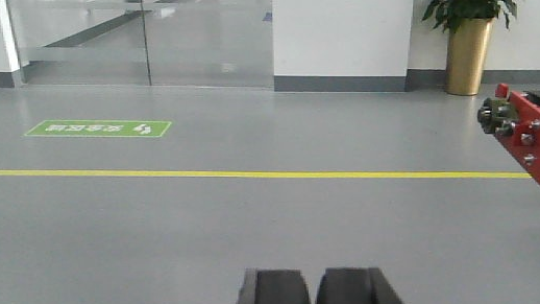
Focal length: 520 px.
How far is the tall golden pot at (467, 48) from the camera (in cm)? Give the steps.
Real size ≈ 50.4 cm
Opposite edges: (461, 94), (472, 19)
Size in the image = sqrt((472 - 461)^2 + (94 - 19)^2) = 76 px
Depth = focal length * real size / size in the image = 520 * 50.4 / 76 = 344.8 cm
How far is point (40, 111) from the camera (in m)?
3.201
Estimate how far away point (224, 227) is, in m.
1.925
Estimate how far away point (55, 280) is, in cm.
162.5
